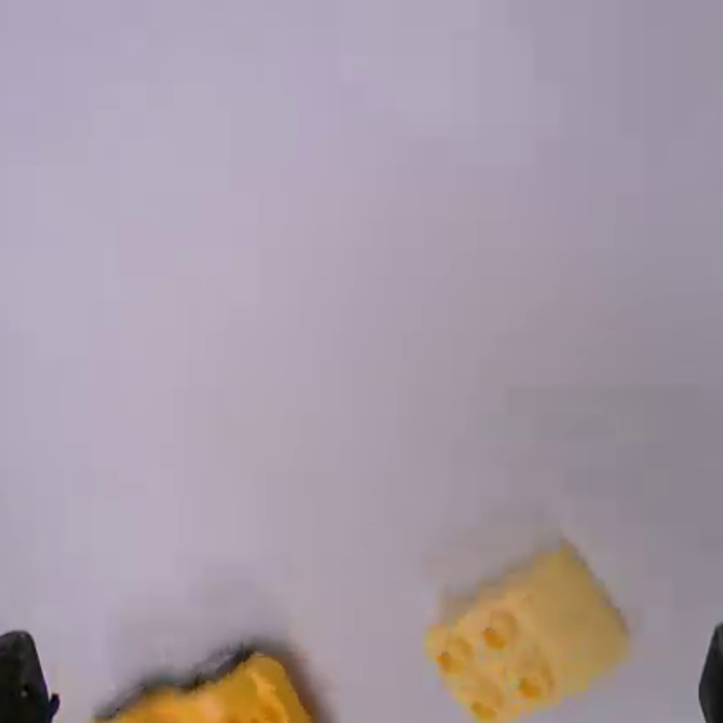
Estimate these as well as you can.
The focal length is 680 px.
<question>From the tips of the fingers, how far is it to the curved yellow plastic block located at (527, 646)?</question>
<answer>Around 3.9 inches, I'd say.</answer>
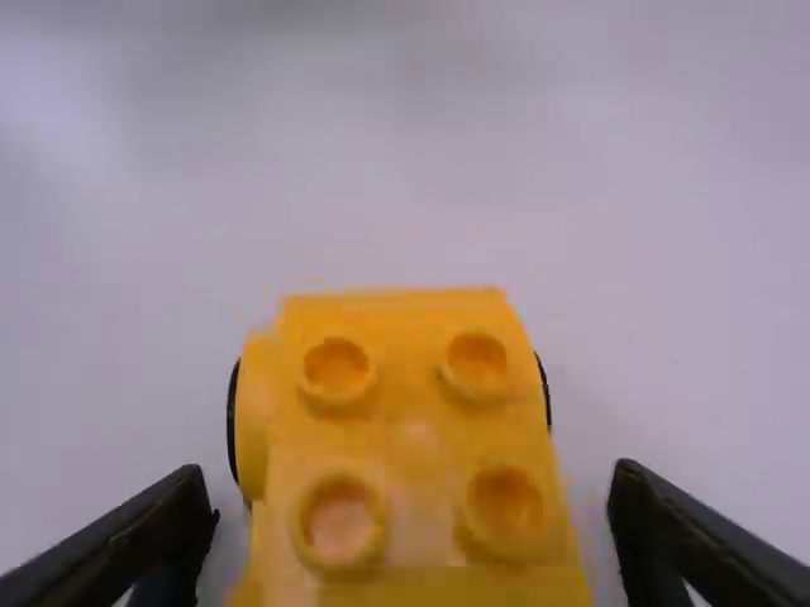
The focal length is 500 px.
<question>From the tips of the fingers, how far is it to the curved yellow plastic block located at (446, 429)?</question>
<answer>Around 1.0 inches, I'd say.</answer>
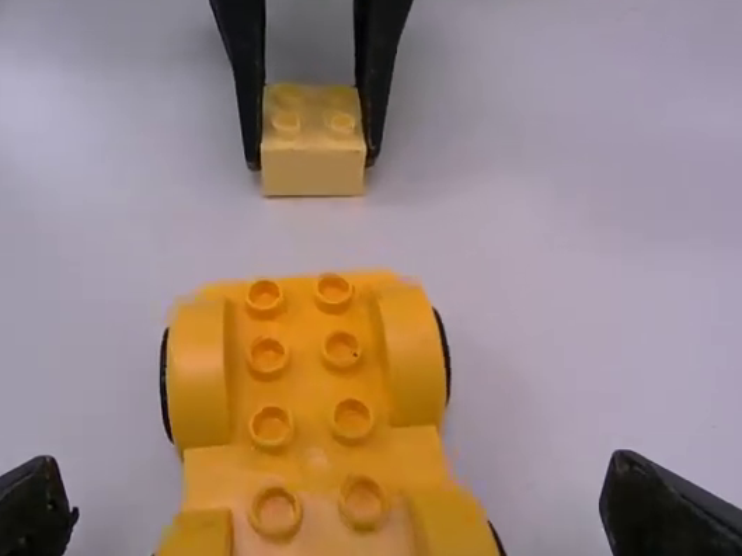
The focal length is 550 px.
<question>From the tips of the fingers, how far is it to the yellow block located at (312, 134)?</question>
<answer>Around 4.4 inches, I'd say.</answer>
